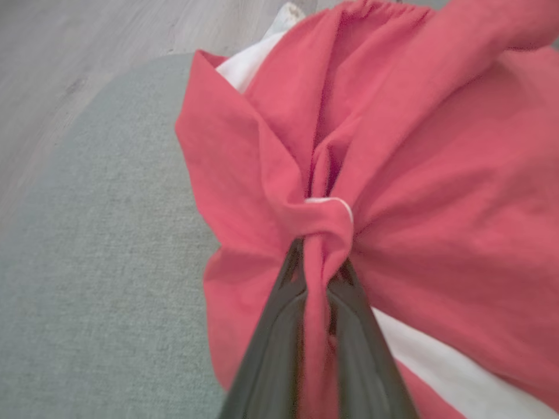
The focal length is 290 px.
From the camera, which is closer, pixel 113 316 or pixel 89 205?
pixel 113 316

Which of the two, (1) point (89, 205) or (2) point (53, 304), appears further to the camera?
(1) point (89, 205)

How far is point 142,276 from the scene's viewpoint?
0.519 ft

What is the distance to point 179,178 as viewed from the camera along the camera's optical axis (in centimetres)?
18.4

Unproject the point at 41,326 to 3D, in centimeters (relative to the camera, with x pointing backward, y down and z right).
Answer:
(-15.3, 6.0, -12.1)

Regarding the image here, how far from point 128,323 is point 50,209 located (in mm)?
93

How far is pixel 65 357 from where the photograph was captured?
0.145m

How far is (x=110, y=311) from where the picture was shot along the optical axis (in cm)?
15.2

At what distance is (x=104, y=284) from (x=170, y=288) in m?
0.036

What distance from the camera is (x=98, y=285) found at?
15.9 cm

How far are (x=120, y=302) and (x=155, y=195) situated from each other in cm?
6.3

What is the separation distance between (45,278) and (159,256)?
63 millimetres

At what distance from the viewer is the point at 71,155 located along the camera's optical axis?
20.5 centimetres

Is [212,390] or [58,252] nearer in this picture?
[212,390]

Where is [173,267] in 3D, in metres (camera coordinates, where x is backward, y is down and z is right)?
(-0.158, 0.031, -0.056)

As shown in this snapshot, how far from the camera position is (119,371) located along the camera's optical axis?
0.138 metres

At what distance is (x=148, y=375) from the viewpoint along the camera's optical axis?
136 mm

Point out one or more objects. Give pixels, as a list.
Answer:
- garment [467, 203]
